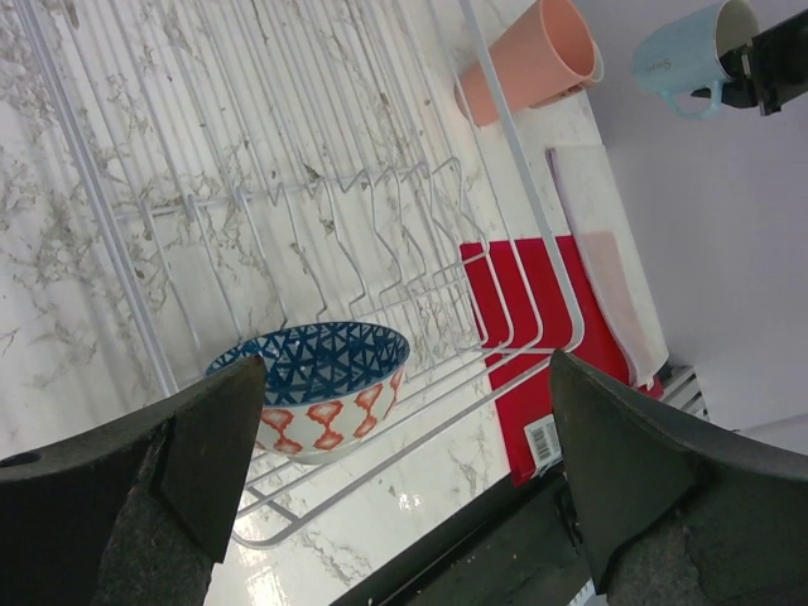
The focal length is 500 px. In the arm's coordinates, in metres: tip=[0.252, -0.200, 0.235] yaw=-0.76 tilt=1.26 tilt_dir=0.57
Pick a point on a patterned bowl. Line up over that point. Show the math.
Patterned bowl: at (335, 373)
Spot straight below the gripper: (200, 415)
Error right in the image ~ 0.074 m
Error up in the image ~ 0.029 m
Image right, in the arm's axes = (cos(yaw), sin(yaw)) = (cos(-0.76), sin(-0.76)) = (0.725, -0.689)
Image up, in the arm's axes = (-sin(yaw), cos(yaw)) = (0.689, 0.725)
Move = error right * image right + error up * image up = 0.074 * (0.725, -0.689) + 0.029 * (0.689, 0.725) = (0.074, -0.030) m
New position = tip + move = (0.252, -0.200) + (0.074, -0.030) = (0.326, -0.230) m
Distance to move = sqrt(0.074**2 + (-0.030)**2) = 0.080 m
Already lined up (within 0.02 m)? 0.080 >= 0.02, so no
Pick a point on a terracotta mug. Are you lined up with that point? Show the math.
Terracotta mug: at (543, 57)
Spot straight below the gripper: (200, 415)
Error right in the image ~ 0.224 m
Error up in the image ~ 0.319 m
Image right, in the arm's axes = (cos(yaw), sin(yaw)) = (cos(-0.76), sin(-0.76)) = (0.725, -0.689)
Image up, in the arm's axes = (-sin(yaw), cos(yaw)) = (0.689, 0.725)
Move = error right * image right + error up * image up = 0.224 * (0.725, -0.689) + 0.319 * (0.689, 0.725) = (0.382, 0.077) m
New position = tip + move = (0.252, -0.200) + (0.382, 0.077) = (0.634, -0.123) m
Distance to move = sqrt(0.382**2 + 0.077**2) = 0.390 m
Lined up (within 0.02 m)? 0.390 >= 0.02, so no
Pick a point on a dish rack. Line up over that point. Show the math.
Dish rack: at (284, 169)
Spot straight below the gripper: (200, 415)
Error right in the image ~ 0.039 m
Error up in the image ~ 0.191 m
Image right, in the arm's axes = (cos(yaw), sin(yaw)) = (cos(-0.76), sin(-0.76)) = (0.725, -0.689)
Image up, in the arm's axes = (-sin(yaw), cos(yaw)) = (0.689, 0.725)
Move = error right * image right + error up * image up = 0.039 * (0.725, -0.689) + 0.191 * (0.689, 0.725) = (0.160, 0.112) m
New position = tip + move = (0.252, -0.200) + (0.160, 0.112) = (0.412, -0.088) m
Distance to move = sqrt(0.160**2 + 0.112**2) = 0.195 m
Already lined up (within 0.02 m)? 0.195 >= 0.02, so no
